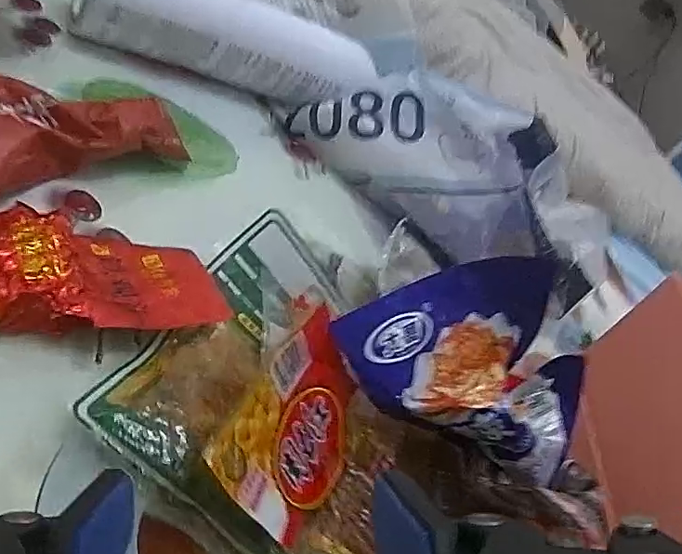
Relative to the camera, the point at <211, 415> sits at a depth of 23.5 cm.
In camera coordinates, the point at <673, 336> has a depth of 35.9 cm.
Measured in 3D, the distance from the point at <323, 218> to the point at <176, 62> is 12.9 cm.
Measured point to point, the point at <349, 445> and the point at <673, 336> are 21.0 cm apart.
From the look of it, the point at <349, 445> is 26.5 cm from the camera.
In this image, the depth of the point at <603, 58> is roughly 203.1 cm.
The camera is separated from the point at <176, 62> by 39.4 cm.
